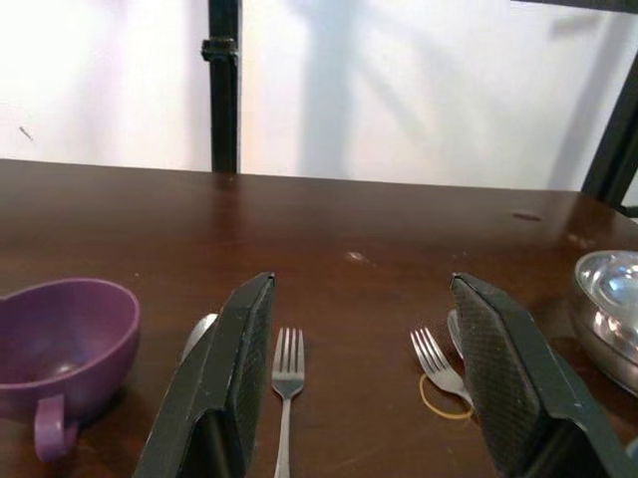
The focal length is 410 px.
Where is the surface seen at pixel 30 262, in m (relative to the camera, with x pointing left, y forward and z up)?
(0.284, 0.396, -0.027)

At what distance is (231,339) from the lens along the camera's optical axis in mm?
79

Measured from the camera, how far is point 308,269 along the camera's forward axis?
0.43 meters

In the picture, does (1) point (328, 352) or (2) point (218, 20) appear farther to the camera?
(2) point (218, 20)

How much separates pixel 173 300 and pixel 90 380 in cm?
14.9

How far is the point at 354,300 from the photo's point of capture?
386 millimetres

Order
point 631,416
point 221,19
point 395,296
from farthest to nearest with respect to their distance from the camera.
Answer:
point 221,19 → point 395,296 → point 631,416

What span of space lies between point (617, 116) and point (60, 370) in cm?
97.7

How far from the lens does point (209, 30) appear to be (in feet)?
2.14

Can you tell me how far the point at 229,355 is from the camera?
7.5 centimetres

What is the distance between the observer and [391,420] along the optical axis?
10.56 inches

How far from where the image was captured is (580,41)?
86.6 centimetres

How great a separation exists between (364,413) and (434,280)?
0.20m

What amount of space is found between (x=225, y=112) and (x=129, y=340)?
0.55 m

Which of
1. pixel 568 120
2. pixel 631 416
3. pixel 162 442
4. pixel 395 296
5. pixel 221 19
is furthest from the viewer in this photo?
pixel 568 120

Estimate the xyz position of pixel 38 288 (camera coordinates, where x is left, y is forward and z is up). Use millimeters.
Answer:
(180, 258, -34)

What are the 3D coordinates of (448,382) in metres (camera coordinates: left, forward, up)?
(-0.097, 0.301, -0.111)

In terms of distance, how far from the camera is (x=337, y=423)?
26.1 centimetres

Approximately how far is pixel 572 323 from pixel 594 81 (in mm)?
806

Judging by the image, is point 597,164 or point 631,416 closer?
point 631,416

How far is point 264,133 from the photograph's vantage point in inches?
35.67

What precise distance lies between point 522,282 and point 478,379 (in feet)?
1.32
